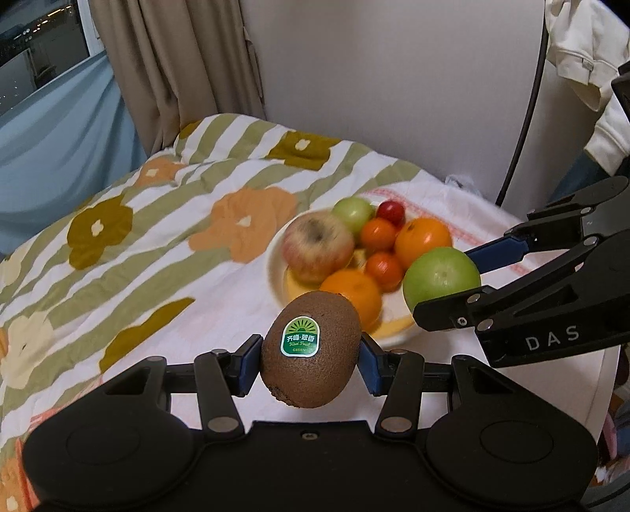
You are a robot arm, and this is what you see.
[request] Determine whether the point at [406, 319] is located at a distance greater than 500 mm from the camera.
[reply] no
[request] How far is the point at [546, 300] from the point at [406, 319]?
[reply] 199 mm
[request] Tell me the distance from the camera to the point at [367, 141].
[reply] 1062 mm
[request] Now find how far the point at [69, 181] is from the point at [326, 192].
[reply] 1163 mm
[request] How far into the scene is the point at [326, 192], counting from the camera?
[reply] 724 mm
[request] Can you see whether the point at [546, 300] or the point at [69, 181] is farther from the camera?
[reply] the point at [69, 181]
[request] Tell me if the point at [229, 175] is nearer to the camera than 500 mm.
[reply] no
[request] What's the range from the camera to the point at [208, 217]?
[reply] 719 mm
